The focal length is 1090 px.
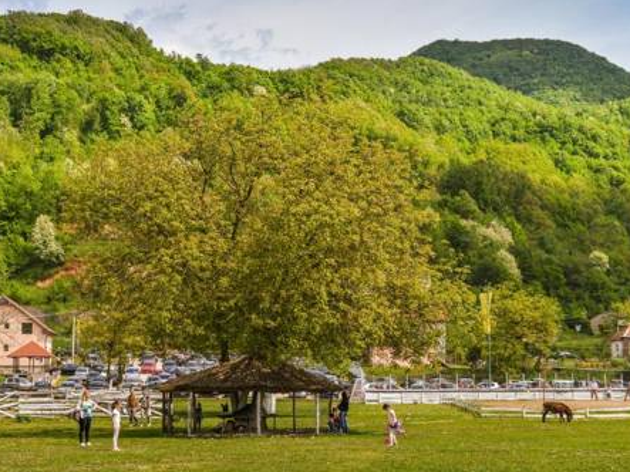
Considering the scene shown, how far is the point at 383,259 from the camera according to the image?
4232 cm

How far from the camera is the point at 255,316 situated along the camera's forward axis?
40.3m

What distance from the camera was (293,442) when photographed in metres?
36.1

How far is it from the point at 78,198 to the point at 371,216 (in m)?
13.1

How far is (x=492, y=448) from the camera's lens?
32542 millimetres

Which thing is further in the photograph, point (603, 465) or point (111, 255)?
point (111, 255)

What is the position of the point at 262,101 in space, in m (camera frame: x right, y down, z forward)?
(-2.43, -6.22, 50.54)

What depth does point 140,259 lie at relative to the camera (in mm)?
45243

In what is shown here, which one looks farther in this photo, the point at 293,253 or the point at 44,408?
the point at 44,408

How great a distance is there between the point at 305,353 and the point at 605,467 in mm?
16322

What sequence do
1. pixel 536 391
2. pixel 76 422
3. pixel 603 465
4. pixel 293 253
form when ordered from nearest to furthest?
pixel 603 465, pixel 293 253, pixel 76 422, pixel 536 391

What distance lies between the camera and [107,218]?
4688 centimetres

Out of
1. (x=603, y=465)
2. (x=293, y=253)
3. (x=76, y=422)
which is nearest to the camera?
(x=603, y=465)

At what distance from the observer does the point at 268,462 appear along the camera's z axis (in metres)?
28.5

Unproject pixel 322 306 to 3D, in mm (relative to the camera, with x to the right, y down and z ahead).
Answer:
(263, 2589, 40139)

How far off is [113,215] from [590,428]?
2144 cm

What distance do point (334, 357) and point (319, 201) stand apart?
602 cm

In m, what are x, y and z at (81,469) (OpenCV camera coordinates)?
(-5.73, 5.75, 26.99)

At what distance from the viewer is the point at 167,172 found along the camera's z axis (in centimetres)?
4608

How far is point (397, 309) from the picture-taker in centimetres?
4384

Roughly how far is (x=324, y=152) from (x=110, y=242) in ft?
32.9

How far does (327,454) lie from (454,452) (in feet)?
11.8
